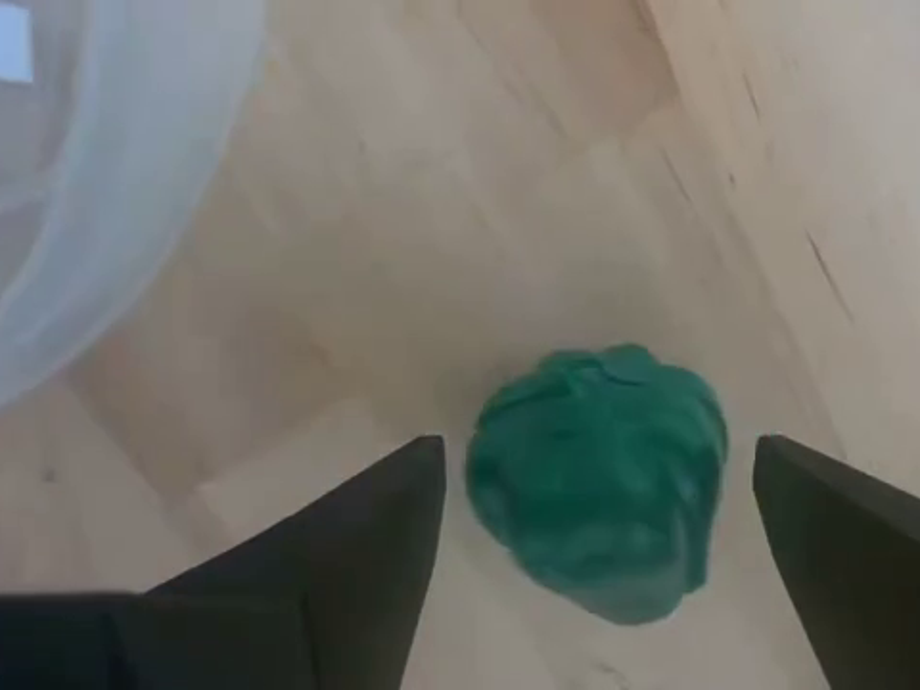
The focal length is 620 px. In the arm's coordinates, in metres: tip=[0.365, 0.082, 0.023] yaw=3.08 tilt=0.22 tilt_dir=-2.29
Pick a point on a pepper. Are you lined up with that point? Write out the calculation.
Pepper: pixel (598, 476)
Going straight down, the gripper lands at: (612, 454)
Gap right in the image ≈ -0.004 m
Gap up in the image ≈ 0.000 m
Image right, in the arm's axes = (cos(yaw), sin(yaw)) = (cos(3.08), sin(3.08)) = (-0.998, 0.062)
Image up, in the arm's axes = (-sin(yaw), cos(yaw)) = (-0.062, -0.998)
Move = gap right * image right + gap up * image up = -0.004 * (-0.998, 0.062) + 0.000 * (-0.062, -0.998) = (0.004, 0.000) m
Target = tip + move = (0.365, 0.082) + (0.004, 0.000) = (0.369, 0.082) m
Distance to move = sqrt(0.004^2 + 0.000^2) = 0.004 m
Lined up (within 0.02 m)? 0.004 < 0.02, so yes
